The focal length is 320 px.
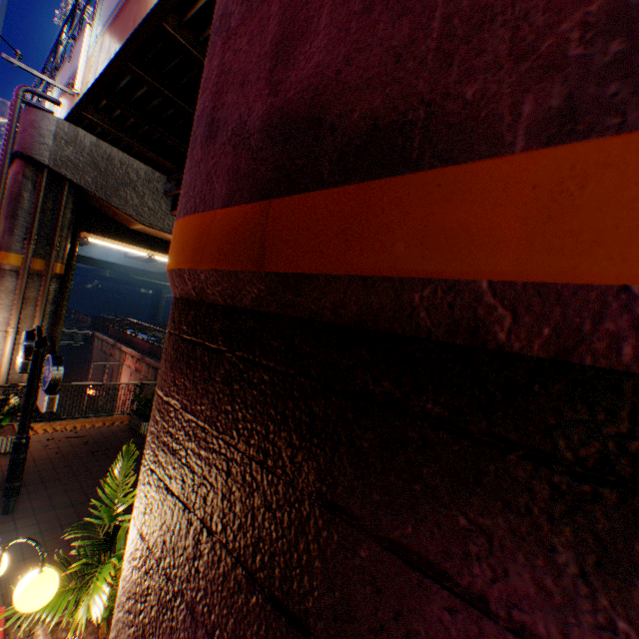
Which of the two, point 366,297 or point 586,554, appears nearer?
point 586,554

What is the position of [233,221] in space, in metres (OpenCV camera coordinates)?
(-0.42, -0.48, 1.56)

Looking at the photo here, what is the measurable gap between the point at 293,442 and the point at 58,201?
12624 millimetres

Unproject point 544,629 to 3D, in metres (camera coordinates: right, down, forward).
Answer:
(0.48, 0.66, 0.68)

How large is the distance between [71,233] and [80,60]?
488 cm

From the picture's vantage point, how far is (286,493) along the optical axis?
119 centimetres

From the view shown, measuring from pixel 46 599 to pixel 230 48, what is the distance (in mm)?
4213

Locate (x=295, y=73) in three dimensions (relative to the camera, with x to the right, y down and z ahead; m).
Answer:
(-0.11, -1.07, 1.39)

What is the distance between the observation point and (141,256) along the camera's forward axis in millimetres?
27984

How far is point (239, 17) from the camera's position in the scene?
1788mm

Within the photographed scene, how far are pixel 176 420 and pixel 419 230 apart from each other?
1.61 meters

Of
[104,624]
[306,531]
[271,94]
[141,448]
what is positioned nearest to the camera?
[306,531]

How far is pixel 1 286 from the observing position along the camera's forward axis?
9406 mm

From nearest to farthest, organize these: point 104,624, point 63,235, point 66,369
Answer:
1. point 104,624
2. point 63,235
3. point 66,369

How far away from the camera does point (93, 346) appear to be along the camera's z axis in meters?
31.6

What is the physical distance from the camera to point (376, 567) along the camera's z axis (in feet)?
3.07

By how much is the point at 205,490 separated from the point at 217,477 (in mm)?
120

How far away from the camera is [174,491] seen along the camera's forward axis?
1695 millimetres

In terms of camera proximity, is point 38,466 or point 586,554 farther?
point 38,466

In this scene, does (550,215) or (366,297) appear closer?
(550,215)

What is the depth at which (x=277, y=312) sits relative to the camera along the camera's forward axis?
1.35 m

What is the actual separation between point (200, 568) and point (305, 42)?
2390 mm

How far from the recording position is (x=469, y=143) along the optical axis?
86 centimetres
